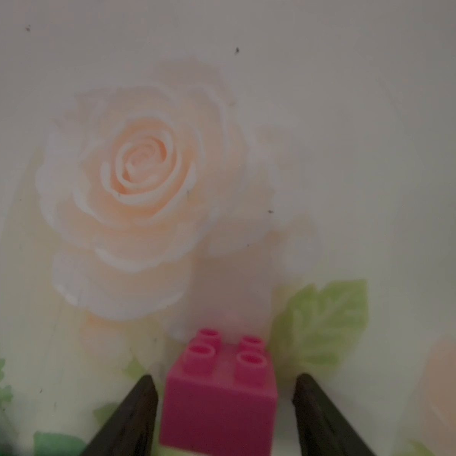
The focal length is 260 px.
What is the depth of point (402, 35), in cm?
9.7
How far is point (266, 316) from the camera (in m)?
0.101
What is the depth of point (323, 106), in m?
0.100
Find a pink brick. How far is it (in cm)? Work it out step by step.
Position in the image: (220, 398)
Opposite edges: (165, 386), (276, 400)
Size in pixels = √((276 − 165)² + (400 − 386)²) = 112 px
True size ≈ 3.3 cm
Distance from the camera = focal length × true size ÷ size in pixels = 260 × 3.3 ÷ 112 = 7.7 cm
